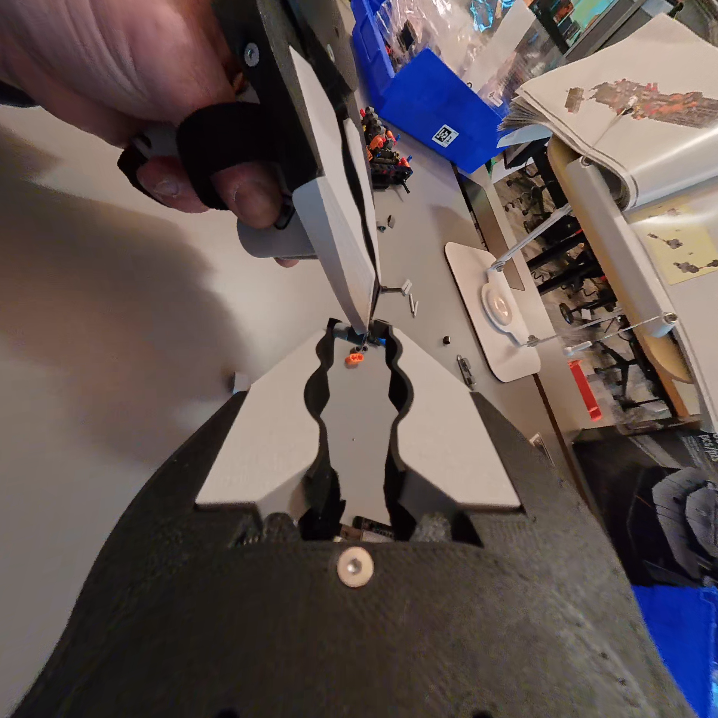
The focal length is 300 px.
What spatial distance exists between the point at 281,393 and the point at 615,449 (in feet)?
1.776

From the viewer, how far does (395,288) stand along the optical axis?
1.125 ft

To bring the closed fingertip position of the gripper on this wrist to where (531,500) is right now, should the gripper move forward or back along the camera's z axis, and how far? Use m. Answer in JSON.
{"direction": "back", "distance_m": 0.089}

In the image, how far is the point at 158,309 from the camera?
0.194 meters

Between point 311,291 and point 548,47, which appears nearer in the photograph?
point 311,291

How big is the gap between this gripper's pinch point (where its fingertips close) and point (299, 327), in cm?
11.3

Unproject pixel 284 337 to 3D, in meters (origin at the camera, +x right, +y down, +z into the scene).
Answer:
(-0.060, -0.017, 0.242)

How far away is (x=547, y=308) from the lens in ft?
9.870

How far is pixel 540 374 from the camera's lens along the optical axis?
1.649 feet

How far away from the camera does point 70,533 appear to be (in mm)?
139

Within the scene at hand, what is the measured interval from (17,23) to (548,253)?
7.538ft

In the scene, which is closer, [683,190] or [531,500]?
[531,500]

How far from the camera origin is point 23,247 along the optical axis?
0.165 metres

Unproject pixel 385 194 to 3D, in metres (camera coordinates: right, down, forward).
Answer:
(0.036, -0.222, 0.407)

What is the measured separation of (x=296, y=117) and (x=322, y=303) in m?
0.183

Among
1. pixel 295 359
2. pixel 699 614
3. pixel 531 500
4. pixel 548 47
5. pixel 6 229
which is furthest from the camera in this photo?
pixel 548 47

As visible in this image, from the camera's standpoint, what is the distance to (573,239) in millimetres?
1690

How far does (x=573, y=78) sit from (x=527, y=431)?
0.455 meters

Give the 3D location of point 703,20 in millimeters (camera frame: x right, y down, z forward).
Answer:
(5407, -5313, 4721)

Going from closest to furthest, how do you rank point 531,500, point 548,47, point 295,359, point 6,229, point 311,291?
point 531,500
point 295,359
point 6,229
point 311,291
point 548,47

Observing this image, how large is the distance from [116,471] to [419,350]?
0.166 m

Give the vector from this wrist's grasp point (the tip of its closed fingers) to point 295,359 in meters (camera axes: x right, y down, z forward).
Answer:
(-0.023, 0.015, -0.045)

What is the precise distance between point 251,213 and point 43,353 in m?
0.134

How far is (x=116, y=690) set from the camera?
3.8cm

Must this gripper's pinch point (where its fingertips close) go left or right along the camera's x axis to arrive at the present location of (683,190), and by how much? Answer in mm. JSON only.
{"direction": "right", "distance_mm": 347}

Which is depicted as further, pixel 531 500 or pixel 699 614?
pixel 699 614

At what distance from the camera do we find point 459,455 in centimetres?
7.3
